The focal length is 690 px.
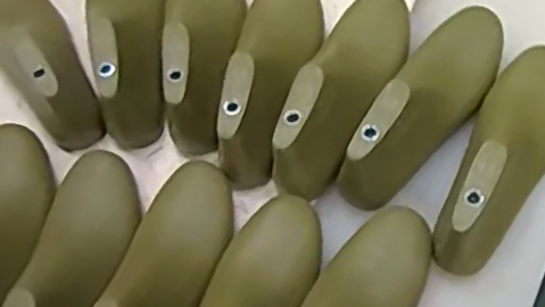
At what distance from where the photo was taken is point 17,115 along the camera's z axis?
0.814 meters

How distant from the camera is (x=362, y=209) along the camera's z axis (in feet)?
2.225

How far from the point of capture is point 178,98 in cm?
68.6

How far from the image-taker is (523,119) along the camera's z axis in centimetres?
63.9

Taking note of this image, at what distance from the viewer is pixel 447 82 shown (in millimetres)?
648

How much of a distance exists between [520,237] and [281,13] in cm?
35.1

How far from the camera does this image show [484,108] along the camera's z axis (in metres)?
0.678

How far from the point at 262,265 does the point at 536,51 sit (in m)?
0.358

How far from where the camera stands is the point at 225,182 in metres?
0.693

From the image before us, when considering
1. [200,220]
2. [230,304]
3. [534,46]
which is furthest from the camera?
[534,46]

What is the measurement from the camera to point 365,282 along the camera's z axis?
23.06 inches

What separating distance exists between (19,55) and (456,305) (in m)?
0.471

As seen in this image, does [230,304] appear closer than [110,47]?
Yes

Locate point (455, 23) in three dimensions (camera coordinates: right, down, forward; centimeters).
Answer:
(19.3, -13.6, 72.4)

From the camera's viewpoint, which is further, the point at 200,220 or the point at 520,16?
the point at 520,16

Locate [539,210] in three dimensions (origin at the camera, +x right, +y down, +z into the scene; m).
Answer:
(0.259, 0.055, 0.644)

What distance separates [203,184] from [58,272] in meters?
0.150

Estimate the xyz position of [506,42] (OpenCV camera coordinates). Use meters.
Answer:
(0.253, -0.120, 0.736)

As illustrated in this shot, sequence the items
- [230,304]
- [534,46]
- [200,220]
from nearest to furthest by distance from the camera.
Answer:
[230,304] → [200,220] → [534,46]

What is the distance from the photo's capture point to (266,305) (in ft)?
1.939

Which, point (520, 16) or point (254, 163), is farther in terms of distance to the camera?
point (520, 16)

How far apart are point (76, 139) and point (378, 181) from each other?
0.309 meters

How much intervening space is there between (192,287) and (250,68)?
0.689ft
